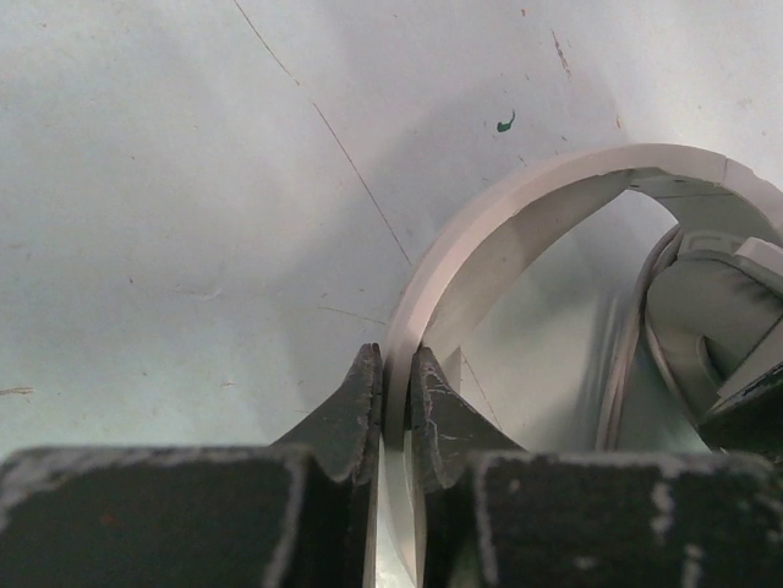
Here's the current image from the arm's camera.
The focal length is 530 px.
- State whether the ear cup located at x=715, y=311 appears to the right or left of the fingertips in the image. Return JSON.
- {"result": "right"}
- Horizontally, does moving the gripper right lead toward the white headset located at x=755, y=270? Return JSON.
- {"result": true}
